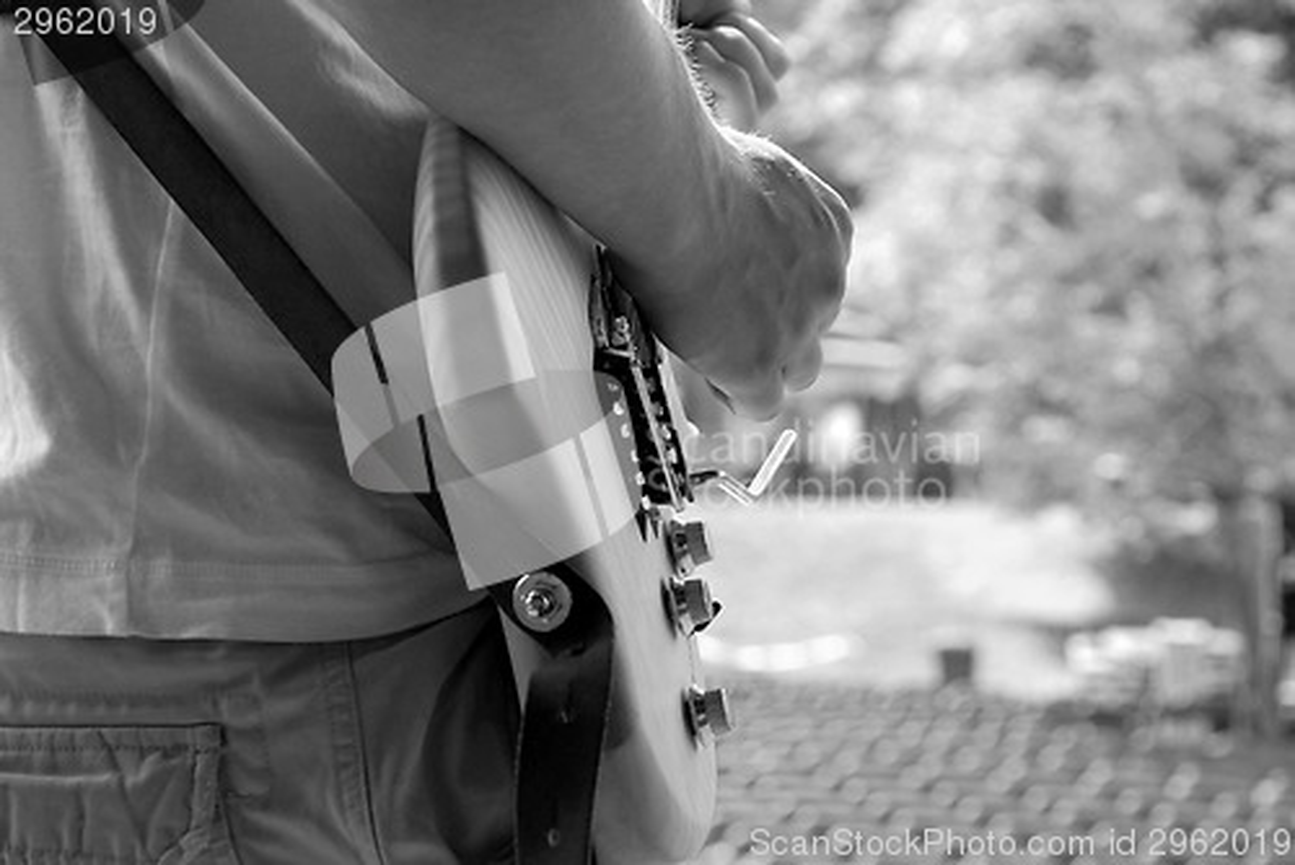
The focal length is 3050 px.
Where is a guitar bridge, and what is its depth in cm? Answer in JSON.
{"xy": [638, 387], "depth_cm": 105.3}
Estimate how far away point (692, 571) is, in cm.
112.0
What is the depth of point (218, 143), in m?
0.969
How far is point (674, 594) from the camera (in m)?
1.078
